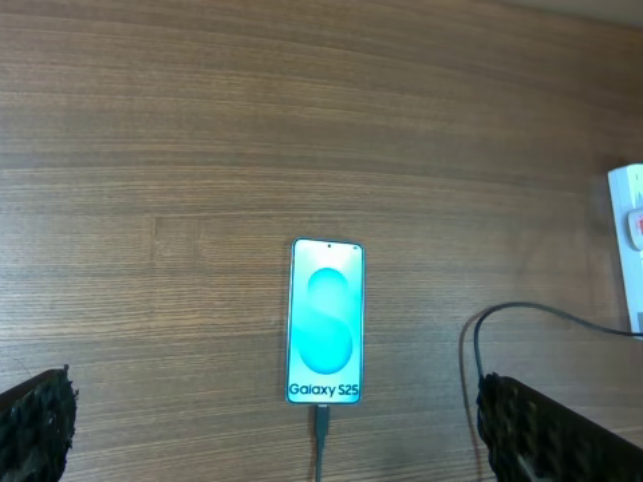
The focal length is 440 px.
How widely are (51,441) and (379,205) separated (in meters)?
0.388

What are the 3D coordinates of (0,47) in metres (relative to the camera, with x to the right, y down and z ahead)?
(-0.276, -0.167, 0.348)

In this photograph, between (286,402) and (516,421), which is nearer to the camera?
(516,421)

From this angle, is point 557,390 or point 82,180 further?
point 557,390

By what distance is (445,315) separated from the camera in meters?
0.448

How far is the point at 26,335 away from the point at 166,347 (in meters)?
0.107

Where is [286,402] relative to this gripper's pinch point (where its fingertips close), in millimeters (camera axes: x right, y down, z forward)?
(-22, 107, 282)

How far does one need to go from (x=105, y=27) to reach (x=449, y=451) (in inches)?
20.17

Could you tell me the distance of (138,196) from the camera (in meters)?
0.366

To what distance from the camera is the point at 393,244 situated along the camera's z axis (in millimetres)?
443

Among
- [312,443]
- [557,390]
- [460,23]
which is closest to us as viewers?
[312,443]

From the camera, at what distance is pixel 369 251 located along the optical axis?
17.03 inches

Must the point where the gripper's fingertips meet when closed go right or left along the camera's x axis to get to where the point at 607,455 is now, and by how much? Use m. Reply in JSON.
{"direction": "right", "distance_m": 0.051}

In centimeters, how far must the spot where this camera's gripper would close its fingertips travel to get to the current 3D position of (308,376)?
29.8

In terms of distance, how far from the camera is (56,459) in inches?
3.34

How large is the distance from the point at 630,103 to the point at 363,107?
0.393 m

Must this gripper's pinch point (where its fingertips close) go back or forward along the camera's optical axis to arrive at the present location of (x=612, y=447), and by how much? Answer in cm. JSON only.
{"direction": "back", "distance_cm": 2.7}

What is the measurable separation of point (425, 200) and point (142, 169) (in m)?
0.283

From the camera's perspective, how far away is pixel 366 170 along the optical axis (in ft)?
1.470

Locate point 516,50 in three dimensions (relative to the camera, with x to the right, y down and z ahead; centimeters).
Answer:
(23.9, -23.5, 55.3)

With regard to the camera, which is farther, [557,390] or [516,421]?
[557,390]

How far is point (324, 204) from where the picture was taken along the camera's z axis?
42.5 cm

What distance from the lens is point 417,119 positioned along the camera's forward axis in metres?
0.482

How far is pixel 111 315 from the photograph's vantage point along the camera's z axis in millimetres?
341

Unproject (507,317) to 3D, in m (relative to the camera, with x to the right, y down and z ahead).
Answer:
(0.194, 0.081, 0.473)

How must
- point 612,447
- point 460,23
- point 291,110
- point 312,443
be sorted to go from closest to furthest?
point 612,447 < point 312,443 < point 291,110 < point 460,23

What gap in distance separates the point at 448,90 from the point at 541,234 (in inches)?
7.68
